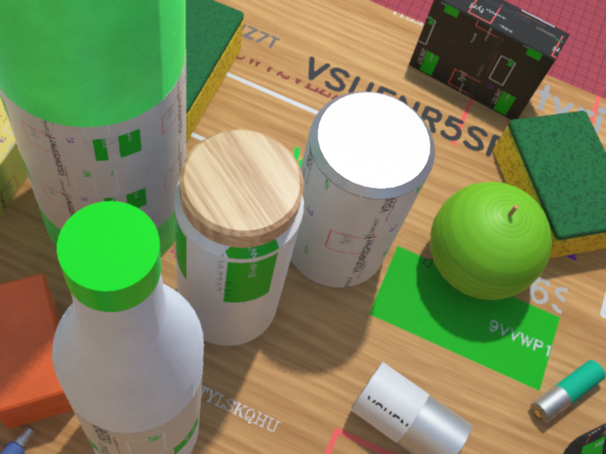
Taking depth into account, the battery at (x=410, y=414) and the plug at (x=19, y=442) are 8 in apart.
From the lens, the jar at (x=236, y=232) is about 13 in away.
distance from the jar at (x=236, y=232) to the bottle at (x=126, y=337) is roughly 3 in
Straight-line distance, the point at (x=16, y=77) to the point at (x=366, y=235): 8 in.
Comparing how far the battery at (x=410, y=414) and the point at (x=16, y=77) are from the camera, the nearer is the point at (x=16, y=77).
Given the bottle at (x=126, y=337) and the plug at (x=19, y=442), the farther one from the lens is the plug.
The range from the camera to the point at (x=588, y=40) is 63 in.
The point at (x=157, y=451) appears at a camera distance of 14 in.
